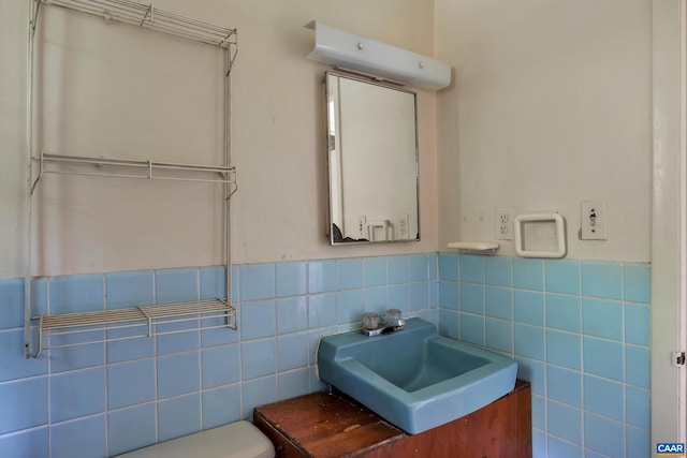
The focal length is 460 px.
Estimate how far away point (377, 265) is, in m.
1.475
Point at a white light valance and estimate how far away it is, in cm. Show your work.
Position in the image: (377, 58)
Edge pixels: (305, 26), (450, 79)
Span in the image = √((450 − 305)² + (79 − 26)²) = 154 px
Physical span ≈ 45.6 cm
Depth = focal length × physical span / span in the image = 460 × 45.6 / 154 = 136.2 cm
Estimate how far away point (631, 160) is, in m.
1.158
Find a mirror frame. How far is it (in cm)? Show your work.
Position in the image: (332, 148)
Edge pixels: (357, 75), (370, 242)
Span in the image = √((370 − 357)² + (242 − 75)²) = 168 px
Physical span ≈ 49.4 cm
Depth = focal length × physical span / span in the image = 460 × 49.4 / 168 = 135.3 cm
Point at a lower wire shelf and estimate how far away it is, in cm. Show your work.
Position in the image: (132, 323)
Edge pixels: (38, 331), (235, 312)
Span in the image = √((235 − 38)² + (331 − 312)²) = 198 px
Physical span ≈ 45.2 cm
Depth = focal length × physical span / span in the image = 460 × 45.2 / 198 = 105.0 cm
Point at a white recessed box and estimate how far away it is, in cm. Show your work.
Position in the image: (540, 235)
Edge pixels: (515, 234), (565, 237)
Span in the image = √((565 − 515)² + (237 − 234)²) = 50 px
Physical span ≈ 14.3 cm
Depth = focal length × physical span / span in the image = 460 × 14.3 / 50 = 131.6 cm
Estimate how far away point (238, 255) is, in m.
1.213
